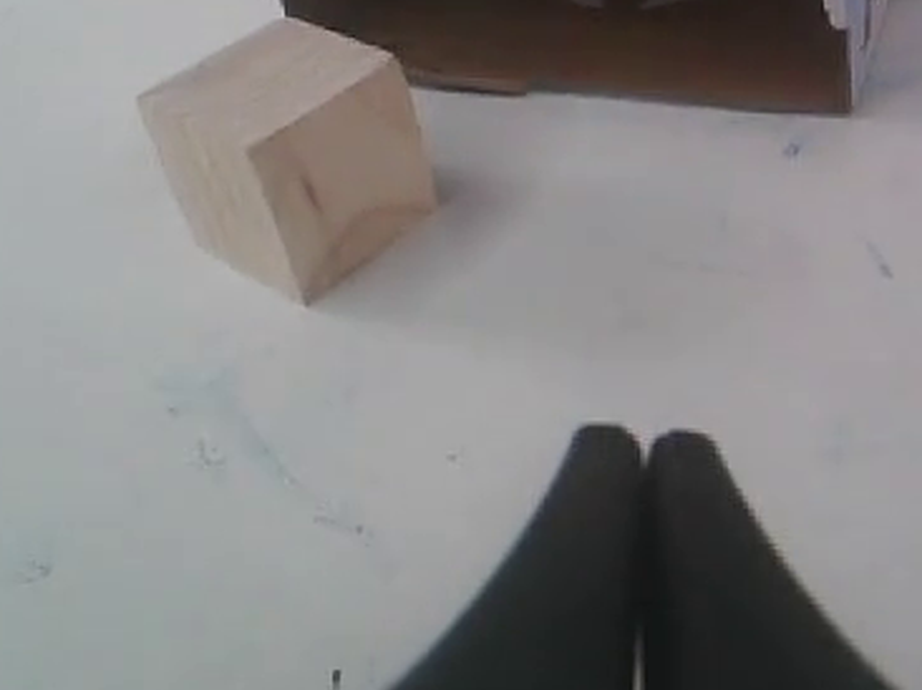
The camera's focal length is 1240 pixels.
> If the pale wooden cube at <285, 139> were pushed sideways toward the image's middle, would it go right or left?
right
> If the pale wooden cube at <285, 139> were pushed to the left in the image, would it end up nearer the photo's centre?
no
